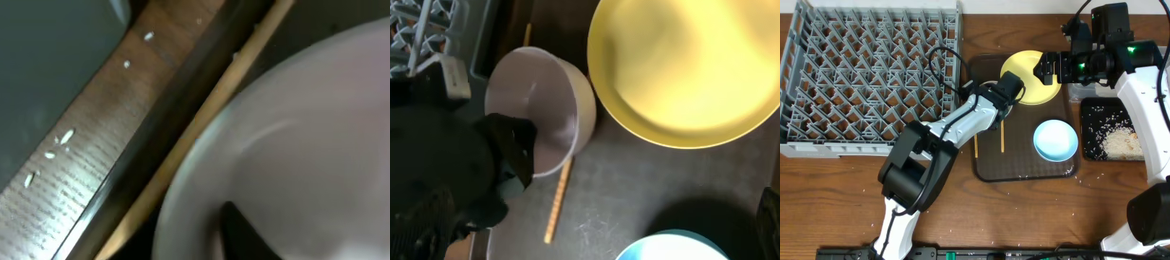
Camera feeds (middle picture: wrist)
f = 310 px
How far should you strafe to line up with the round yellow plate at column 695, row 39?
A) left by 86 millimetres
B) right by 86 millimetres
B)
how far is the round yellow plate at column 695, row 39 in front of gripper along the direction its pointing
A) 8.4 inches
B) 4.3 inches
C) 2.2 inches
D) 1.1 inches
A)
